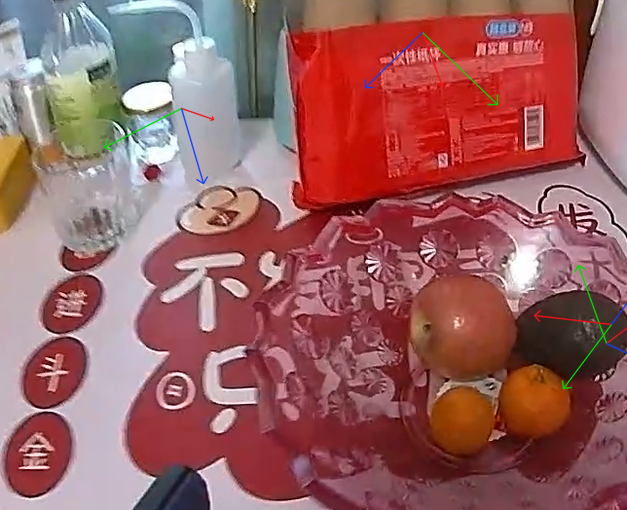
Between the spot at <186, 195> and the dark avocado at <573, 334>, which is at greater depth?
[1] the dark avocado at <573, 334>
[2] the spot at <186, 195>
2
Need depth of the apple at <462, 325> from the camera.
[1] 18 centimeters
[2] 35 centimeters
2
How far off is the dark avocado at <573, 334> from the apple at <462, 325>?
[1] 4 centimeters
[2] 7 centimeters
2
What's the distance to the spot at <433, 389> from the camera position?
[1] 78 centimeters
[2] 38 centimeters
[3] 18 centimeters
2
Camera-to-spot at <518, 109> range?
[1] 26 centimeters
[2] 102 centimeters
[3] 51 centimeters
3
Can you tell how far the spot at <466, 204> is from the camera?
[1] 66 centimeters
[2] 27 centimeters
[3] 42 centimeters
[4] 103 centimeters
3
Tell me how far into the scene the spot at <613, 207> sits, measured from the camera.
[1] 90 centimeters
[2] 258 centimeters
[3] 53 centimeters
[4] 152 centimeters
3
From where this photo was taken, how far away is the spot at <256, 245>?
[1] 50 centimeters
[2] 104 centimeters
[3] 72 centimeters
1
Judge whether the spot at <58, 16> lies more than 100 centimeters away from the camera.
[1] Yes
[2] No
2
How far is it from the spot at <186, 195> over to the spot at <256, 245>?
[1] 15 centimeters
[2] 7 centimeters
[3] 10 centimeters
3
